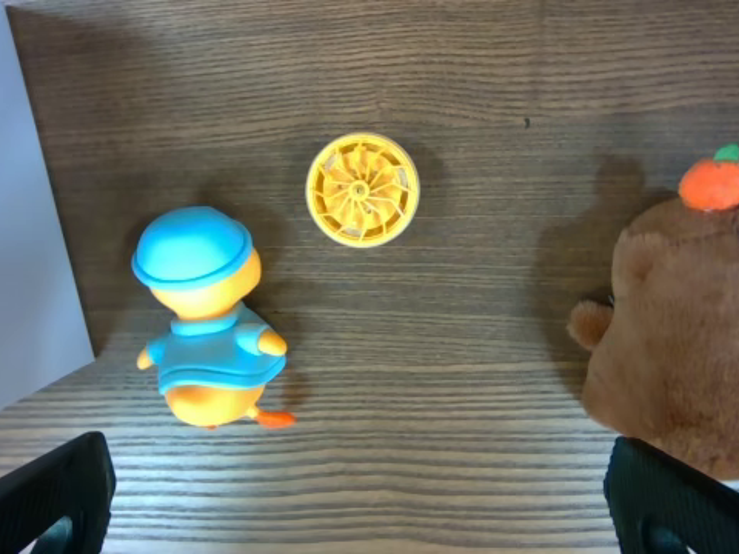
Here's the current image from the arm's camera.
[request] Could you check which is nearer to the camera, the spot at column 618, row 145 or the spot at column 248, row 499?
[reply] When the spot at column 618, row 145 and the spot at column 248, row 499 are compared by distance to the camera, the closer is the spot at column 618, row 145.
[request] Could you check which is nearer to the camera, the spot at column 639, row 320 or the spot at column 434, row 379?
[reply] When the spot at column 639, row 320 and the spot at column 434, row 379 are compared by distance to the camera, the closer is the spot at column 639, row 320.
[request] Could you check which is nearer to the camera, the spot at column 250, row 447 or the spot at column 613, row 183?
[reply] When the spot at column 250, row 447 and the spot at column 613, row 183 are compared by distance to the camera, the closer is the spot at column 613, row 183.
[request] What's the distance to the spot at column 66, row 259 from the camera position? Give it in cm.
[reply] The camera sees the spot at column 66, row 259 at a depth of 26.8 cm.
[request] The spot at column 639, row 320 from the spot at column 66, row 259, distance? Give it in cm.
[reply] The real-world distance between the spot at column 639, row 320 and the spot at column 66, row 259 is approximately 28.2 cm.
